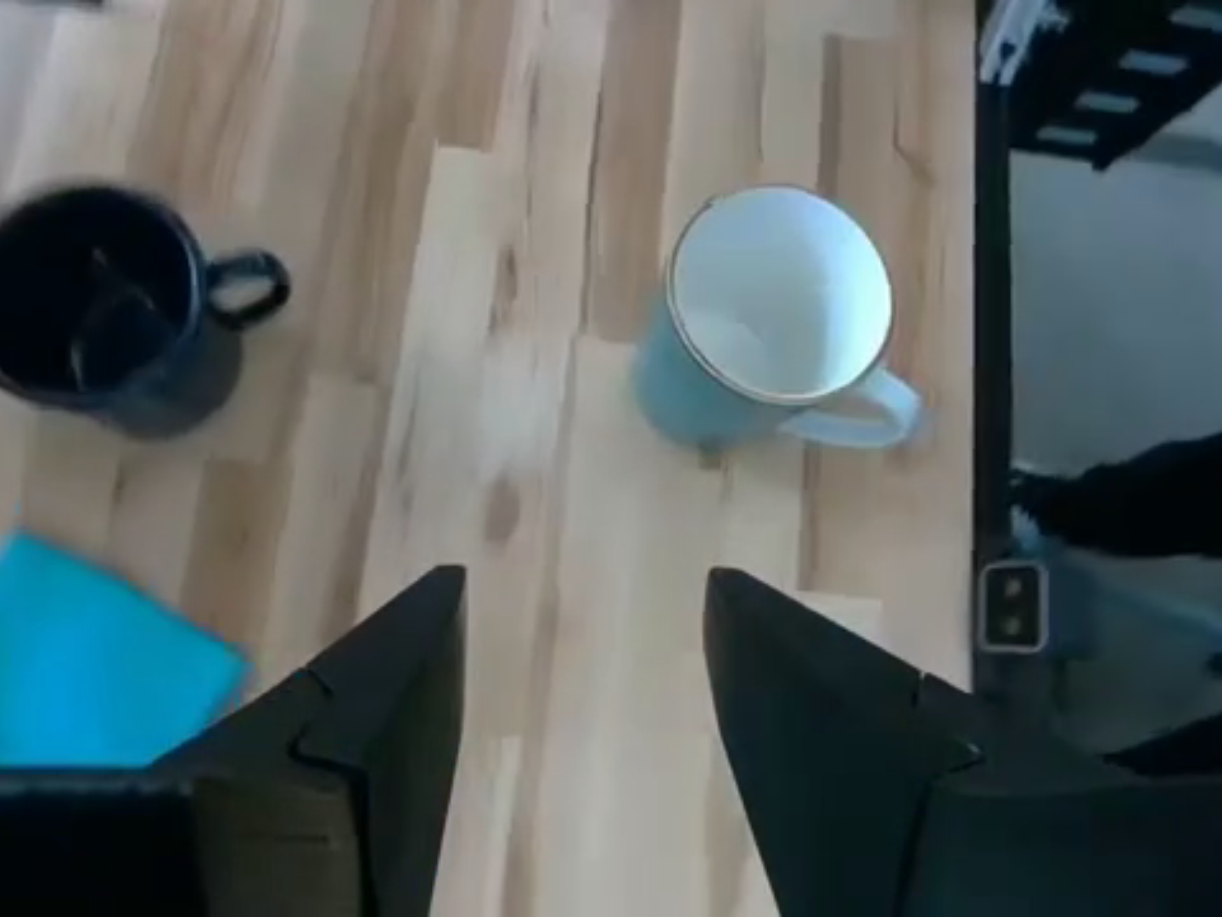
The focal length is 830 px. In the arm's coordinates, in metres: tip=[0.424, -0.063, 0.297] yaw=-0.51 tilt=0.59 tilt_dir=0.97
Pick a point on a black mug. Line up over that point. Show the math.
Black mug: at (98, 319)
Spot straight below the gripper: (508, 654)
Error right in the image: about -0.211 m
Error up in the image: about 0.164 m
Image right, in the arm's axes = (cos(yaw), sin(yaw)) = (cos(-0.51), sin(-0.51)) = (0.873, -0.488)
Image up, in the arm's axes = (-sin(yaw), cos(yaw)) = (0.488, 0.873)
Move = error right * image right + error up * image up = -0.211 * (0.873, -0.488) + 0.164 * (0.488, 0.873) = (-0.104, 0.246) m
Goal = tip + move = (0.424, -0.063) + (-0.104, 0.246) = (0.320, 0.183) m
Distance to move = sqrt((-0.104)^2 + 0.246^2) = 0.267 m
Lined up before the move (within 0.02 m)? 0.267 >= 0.02, so no
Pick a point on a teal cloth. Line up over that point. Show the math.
Teal cloth: at (80, 678)
Spot straight below the gripper: (508, 654)
Error right in the image: about -0.198 m
Error up in the image: about -0.013 m
Image right, in the arm's axes = (cos(yaw), sin(yaw)) = (cos(-0.51), sin(-0.51)) = (0.873, -0.488)
Image up, in the arm's axes = (-sin(yaw), cos(yaw)) = (0.488, 0.873)
Move = error right * image right + error up * image up = -0.198 * (0.873, -0.488) + (-0.013) * (0.488, 0.873) = (-0.179, 0.085) m
Goal = tip + move = (0.424, -0.063) + (-0.179, 0.085) = (0.245, 0.022) m
Distance to move = sqrt((-0.179)^2 + 0.085^2) = 0.198 m
Lined up before the move (within 0.02 m)? 0.198 >= 0.02, so no
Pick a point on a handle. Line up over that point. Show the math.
Handle: at (255, 266)
Spot straight below the gripper: (508, 654)
Error right in the image: about -0.122 m
Error up in the image: about 0.175 m
Image right, in the arm's axes = (cos(yaw), sin(yaw)) = (cos(-0.51), sin(-0.51)) = (0.873, -0.488)
Image up, in the arm's axes = (-sin(yaw), cos(yaw)) = (0.488, 0.873)
Move = error right * image right + error up * image up = -0.122 * (0.873, -0.488) + 0.175 * (0.488, 0.873) = (-0.021, 0.212) m
Goal = tip + move = (0.424, -0.063) + (-0.021, 0.212) = (0.403, 0.149) m
Distance to move = sqrt((-0.021)^2 + 0.212^2) = 0.213 m
Lined up before the move (within 0.02 m)? 0.213 >= 0.02, so no
